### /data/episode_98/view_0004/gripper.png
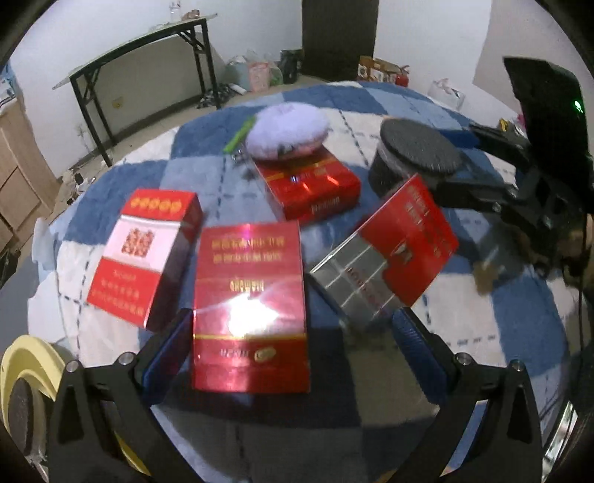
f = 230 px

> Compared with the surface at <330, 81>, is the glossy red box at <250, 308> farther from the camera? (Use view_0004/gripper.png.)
no
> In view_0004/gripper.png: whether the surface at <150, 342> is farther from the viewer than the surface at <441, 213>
no
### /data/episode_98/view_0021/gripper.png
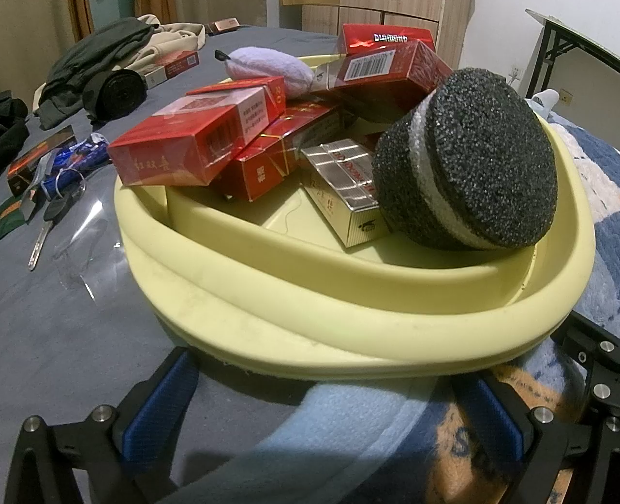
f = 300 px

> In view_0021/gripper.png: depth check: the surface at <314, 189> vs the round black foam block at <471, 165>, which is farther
surface at <314, 189>
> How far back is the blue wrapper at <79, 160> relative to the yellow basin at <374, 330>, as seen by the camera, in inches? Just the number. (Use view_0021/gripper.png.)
4.3
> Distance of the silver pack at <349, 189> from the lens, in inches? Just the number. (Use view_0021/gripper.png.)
4.8
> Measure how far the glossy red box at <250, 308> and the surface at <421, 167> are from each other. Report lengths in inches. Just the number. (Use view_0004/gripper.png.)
4.9
